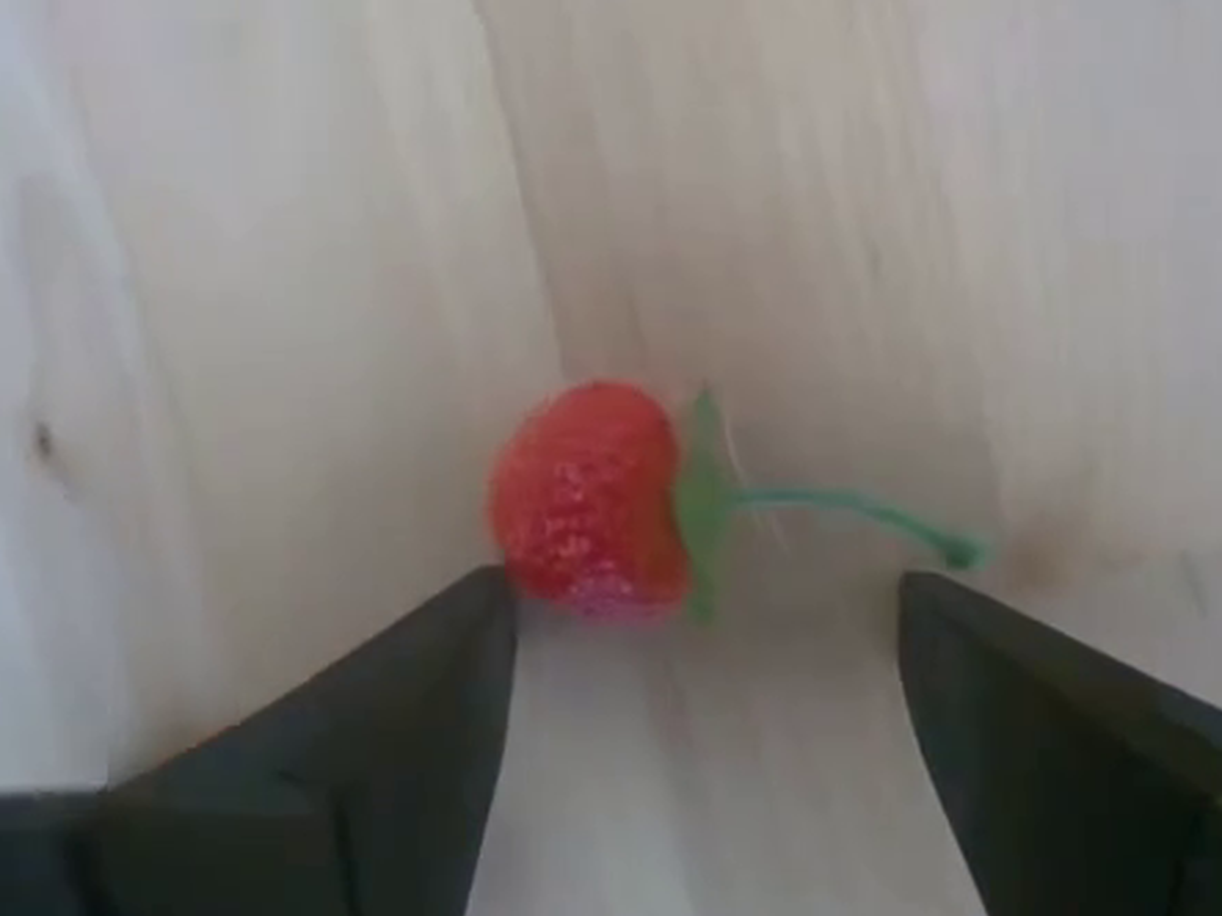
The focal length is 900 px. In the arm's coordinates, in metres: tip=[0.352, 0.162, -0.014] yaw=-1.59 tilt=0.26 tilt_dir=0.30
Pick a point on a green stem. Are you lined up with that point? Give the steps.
Green stem: at (848, 503)
Where the gripper would land: (727, 626)
Gap right in the picture ≈ 0.014 m
Gap up in the picture ≈ 0.015 m
Picture right, in the arm's axes = (cos(yaw), sin(yaw)) = (cos(-1.59), sin(-1.59)) = (-0.019, -1.000)
Picture up, in the arm's axes = (-sin(yaw), cos(yaw)) = (1.000, -0.019)
Move = gap right × picture right + gap up × picture up = 0.014 × (-0.019, -1.000) + 0.015 × (1.000, -0.019) = (0.015, -0.014) m
New position = tip + move = (0.352, 0.162) + (0.015, -0.014) = (0.367, 0.148) m
Distance to move = √(0.015² + (-0.014)²) = 0.021 m
Lined up (within 0.02 m)? 0.021 ≥ 0.02, so no
